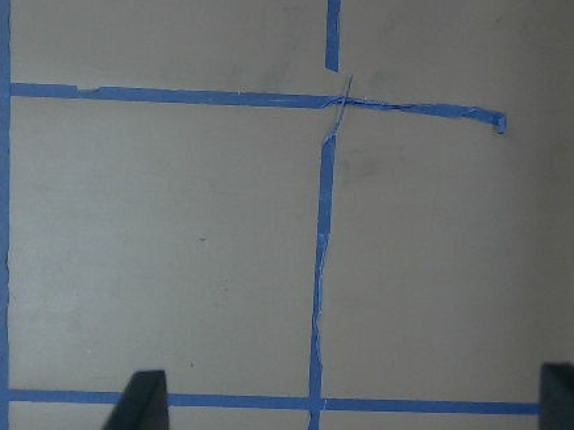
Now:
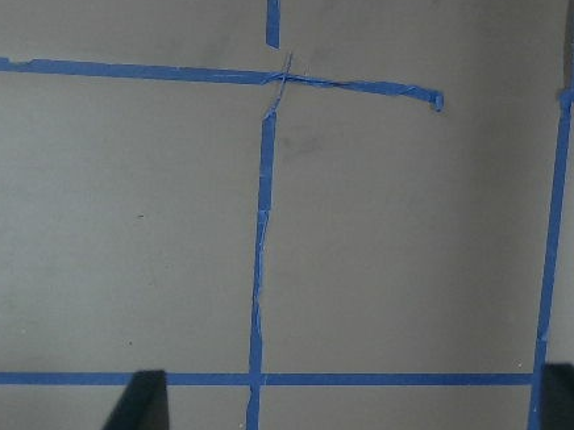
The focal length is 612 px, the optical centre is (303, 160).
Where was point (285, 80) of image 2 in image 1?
[344, 104]
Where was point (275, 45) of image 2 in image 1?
[335, 69]
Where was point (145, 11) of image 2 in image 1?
[207, 38]
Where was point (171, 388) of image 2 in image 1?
[230, 408]
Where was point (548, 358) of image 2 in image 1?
out of view
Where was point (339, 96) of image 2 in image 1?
[399, 119]
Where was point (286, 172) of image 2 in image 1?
[346, 196]
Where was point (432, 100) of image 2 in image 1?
[495, 122]
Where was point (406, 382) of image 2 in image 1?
[468, 410]
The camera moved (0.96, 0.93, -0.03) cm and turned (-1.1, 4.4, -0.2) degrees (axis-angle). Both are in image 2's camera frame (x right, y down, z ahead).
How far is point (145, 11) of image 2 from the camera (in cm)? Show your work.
Match in image 1: (207, 38)
Lens distortion: small
Corrected for the turn = (207, 38) rotated by (1.1, -4.4, 0.2) degrees = (158, 23)
Disparity in x = 158 − 145 = 13 px
Pixels from centre = 158 − 303 = -145 px
Depth = (focal length × move right − pixels from centre × move ahead) / disparity = (612 × 0.96 − (-145) × (-0.03)) / 13 = (587.52 − 4.35) / 13 = 583.17 / 13 = 44.9 cm
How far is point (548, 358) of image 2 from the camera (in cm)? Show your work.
Match in image 1: out of view, so can't triangulate
Estimated depth ≈ 52.0 cm
